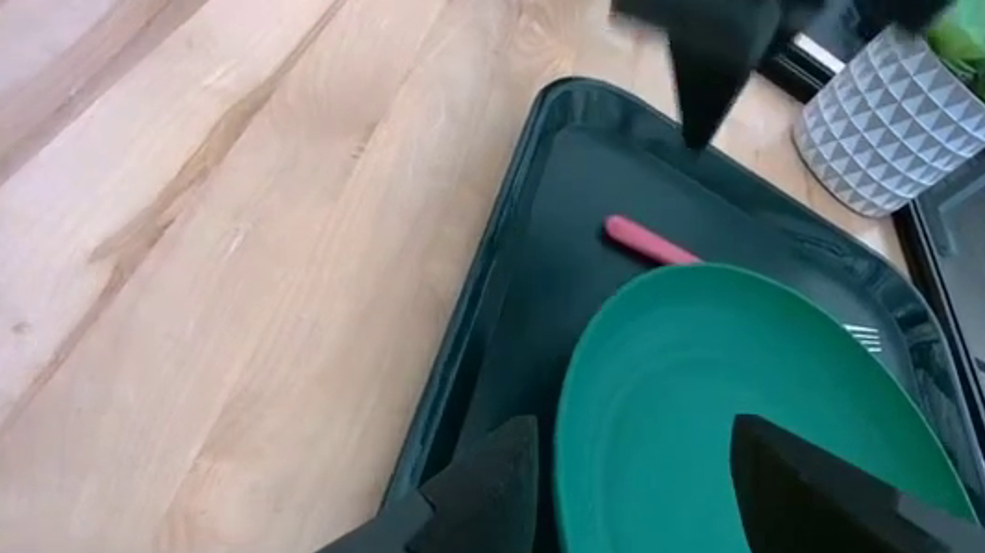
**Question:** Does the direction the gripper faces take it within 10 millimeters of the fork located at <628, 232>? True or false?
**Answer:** false

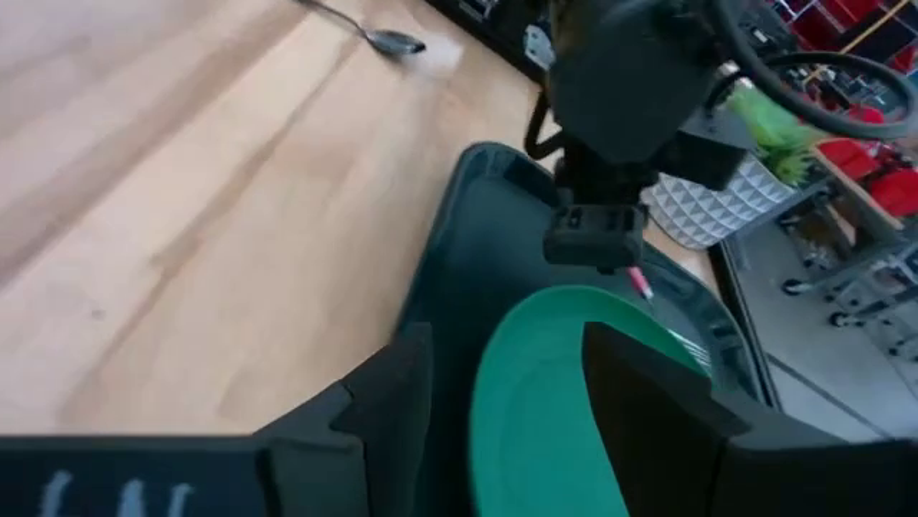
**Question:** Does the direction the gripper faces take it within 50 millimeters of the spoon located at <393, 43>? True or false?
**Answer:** false

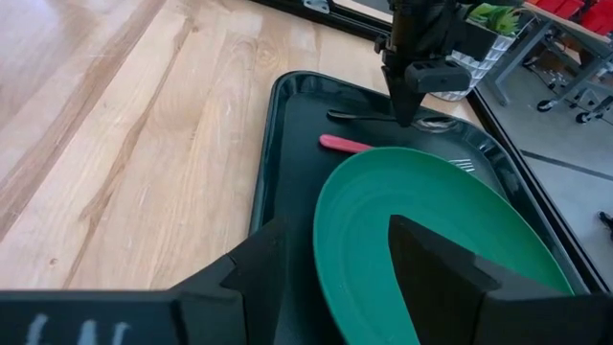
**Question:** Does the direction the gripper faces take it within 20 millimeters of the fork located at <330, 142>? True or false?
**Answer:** false

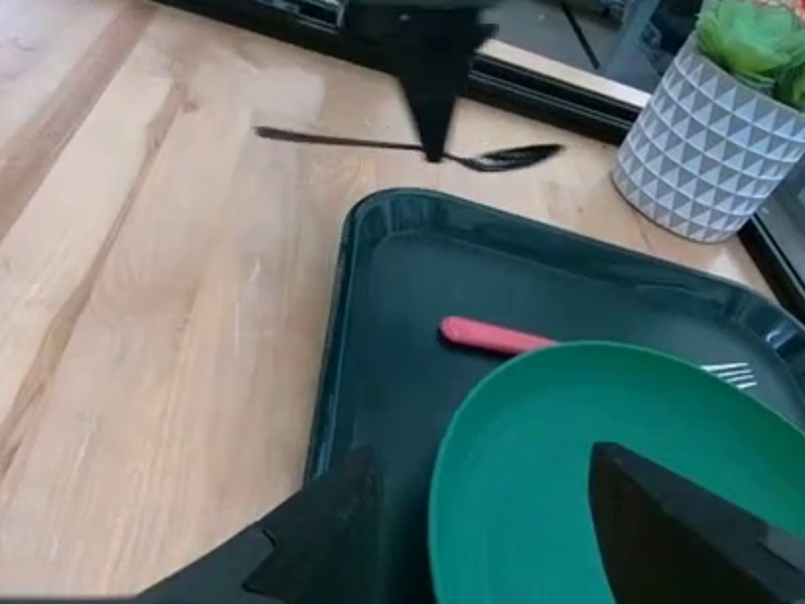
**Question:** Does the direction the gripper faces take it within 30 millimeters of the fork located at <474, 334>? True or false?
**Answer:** false

